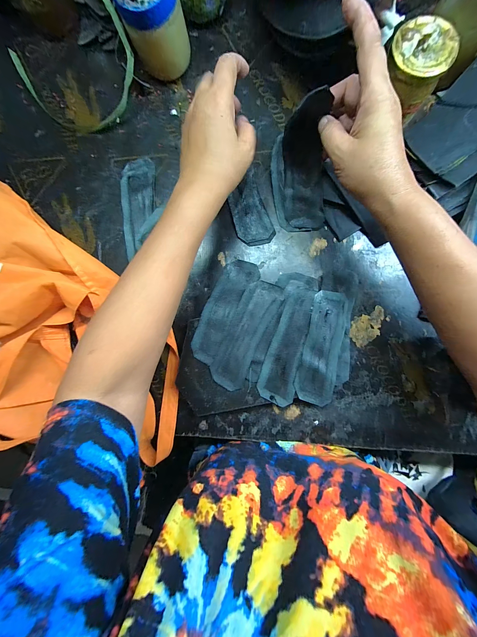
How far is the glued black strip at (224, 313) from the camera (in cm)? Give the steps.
Edges: (249, 262), (194, 357)
True size: about 15.1 cm
Size in the image = sqrt((249 - 194)^2 + (357 - 262)^2) = 110 px
Focal length: about 230 px
Depth = focal length * true size / size in the image = 230 * 15.1 / 110 = 31.6 cm
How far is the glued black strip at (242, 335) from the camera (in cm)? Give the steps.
Edges: (273, 285), (224, 387)
True size: about 15.2 cm
Size in the image = sqrt((273 - 224)^2 + (387 - 285)^2) = 113 px
Depth = focal length * true size / size in the image = 230 * 15.2 / 113 = 30.9 cm
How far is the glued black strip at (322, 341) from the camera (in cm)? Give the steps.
Edges: (341, 293), (315, 405)
True size: about 15.0 cm
Size in the image = sqrt((341 - 315)^2 + (405 - 293)^2) = 115 px
Depth = focal length * true size / size in the image = 230 * 15.0 / 115 = 30.0 cm
